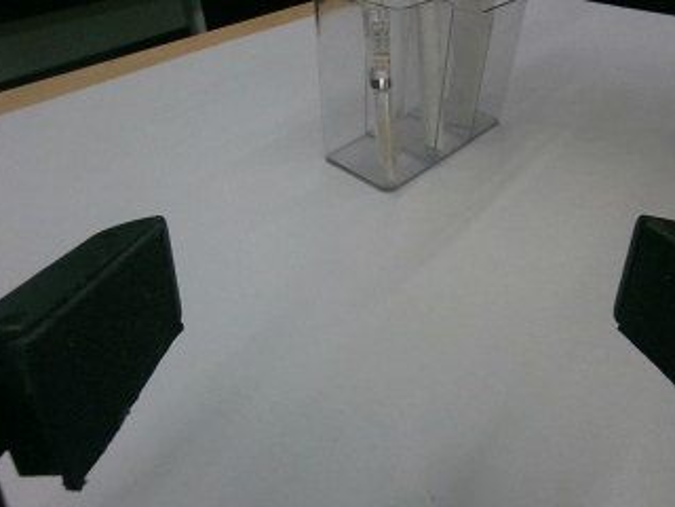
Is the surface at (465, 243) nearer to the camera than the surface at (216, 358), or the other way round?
the surface at (216, 358)
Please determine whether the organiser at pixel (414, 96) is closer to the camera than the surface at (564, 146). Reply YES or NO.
YES
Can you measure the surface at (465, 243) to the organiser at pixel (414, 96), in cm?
about 8.3 centimeters
